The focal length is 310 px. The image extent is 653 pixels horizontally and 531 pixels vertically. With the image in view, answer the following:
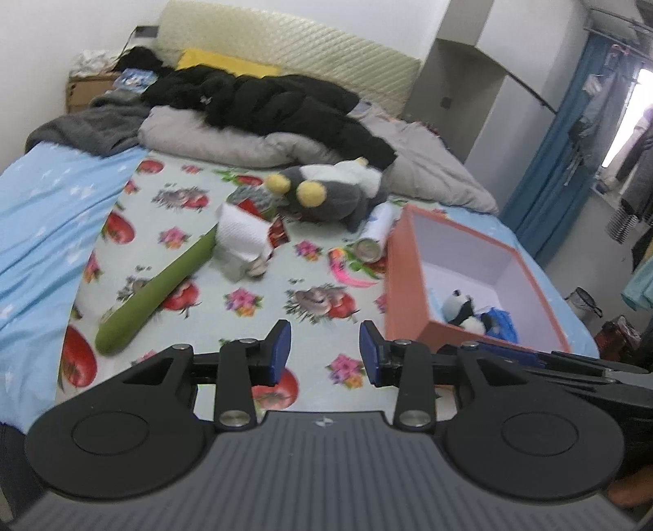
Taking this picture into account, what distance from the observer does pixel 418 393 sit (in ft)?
0.229

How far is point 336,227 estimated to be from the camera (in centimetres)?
68.1

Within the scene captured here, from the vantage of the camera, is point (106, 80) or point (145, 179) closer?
point (145, 179)

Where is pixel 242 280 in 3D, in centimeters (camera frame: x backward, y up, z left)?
(-47.2, -3.9, 13.2)

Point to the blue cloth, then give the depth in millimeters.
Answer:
(500,322), 487 millimeters

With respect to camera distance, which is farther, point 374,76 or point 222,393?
point 374,76

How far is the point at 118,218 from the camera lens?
0.442m

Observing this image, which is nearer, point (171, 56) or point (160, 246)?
point (160, 246)

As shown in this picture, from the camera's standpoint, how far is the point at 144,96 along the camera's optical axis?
86.3 centimetres

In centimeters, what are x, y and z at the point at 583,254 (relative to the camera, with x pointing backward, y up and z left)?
(-180.8, 1.3, -207.2)

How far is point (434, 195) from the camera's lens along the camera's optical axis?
98.8 centimetres

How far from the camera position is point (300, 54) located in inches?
66.89

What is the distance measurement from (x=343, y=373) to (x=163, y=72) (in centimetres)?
191.9

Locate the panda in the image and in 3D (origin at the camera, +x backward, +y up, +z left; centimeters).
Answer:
(459, 306), at (-49.8, -8.9, -23.6)

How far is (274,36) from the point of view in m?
1.584

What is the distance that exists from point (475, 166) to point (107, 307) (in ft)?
7.763

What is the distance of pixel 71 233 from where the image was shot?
39.1cm

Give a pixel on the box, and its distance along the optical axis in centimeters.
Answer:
(412, 260), 46.9 centimeters

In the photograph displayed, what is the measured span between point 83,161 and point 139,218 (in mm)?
326

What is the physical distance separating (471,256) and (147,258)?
66.7 centimetres
